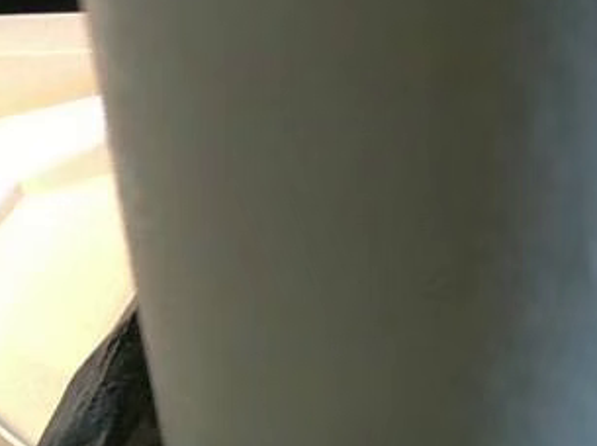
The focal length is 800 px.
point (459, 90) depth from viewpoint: 1.8 in
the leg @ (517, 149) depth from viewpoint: 1.9 in
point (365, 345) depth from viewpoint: 2.3 in
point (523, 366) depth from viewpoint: 2.2 in
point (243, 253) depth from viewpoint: 2.4 in
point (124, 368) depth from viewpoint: 2.9 in
